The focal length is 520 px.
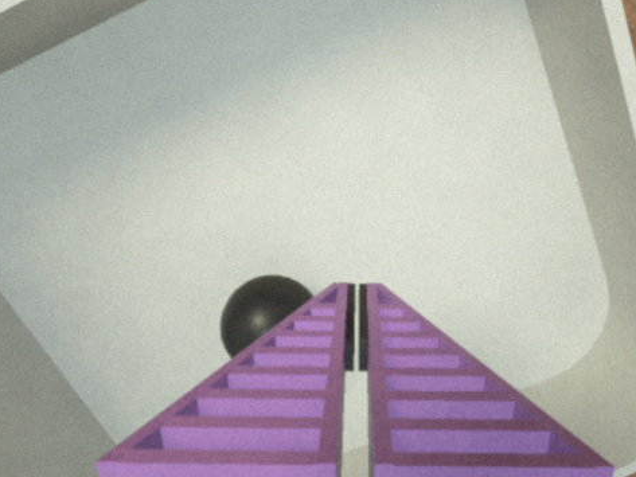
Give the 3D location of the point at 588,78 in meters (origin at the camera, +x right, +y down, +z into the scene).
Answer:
(0.082, -0.049, 0.152)

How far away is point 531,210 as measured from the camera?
20.5cm

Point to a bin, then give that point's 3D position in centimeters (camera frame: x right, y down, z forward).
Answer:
(303, 161), at (-0.6, -3.0, 20.4)

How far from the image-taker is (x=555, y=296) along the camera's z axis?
217mm

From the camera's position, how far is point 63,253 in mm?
223

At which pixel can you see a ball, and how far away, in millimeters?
[258, 309], 189 millimeters

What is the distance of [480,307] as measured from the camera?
0.725ft

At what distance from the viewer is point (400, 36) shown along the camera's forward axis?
186mm

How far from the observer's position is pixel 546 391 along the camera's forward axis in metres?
0.226

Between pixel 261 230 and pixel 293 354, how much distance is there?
120 mm

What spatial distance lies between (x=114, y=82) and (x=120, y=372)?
0.127 m

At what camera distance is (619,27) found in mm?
128

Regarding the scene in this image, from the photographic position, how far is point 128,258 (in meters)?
0.222

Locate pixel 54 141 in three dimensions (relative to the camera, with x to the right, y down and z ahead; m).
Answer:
(-0.100, -0.037, 0.207)
